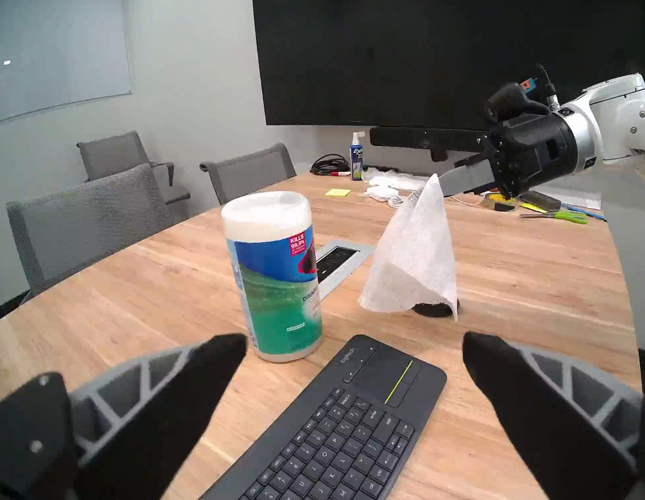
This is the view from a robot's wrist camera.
At what distance from the camera does the point at (307, 47) appear in mm? -> 1293
Farther one, the point at (147, 349) or the point at (485, 440)? -> point at (147, 349)
Find the distance between the wipe at (412, 258) and the camera. (Unit: mm) -> 338
The point at (144, 65) or the keyboard at (302, 463), farther from camera? -> point at (144, 65)
What distance is the point at (503, 475) from the camera at in mm? -> 268
Of the point at (549, 165) and the point at (461, 146), which sits deeper in the scene? -> point at (461, 146)
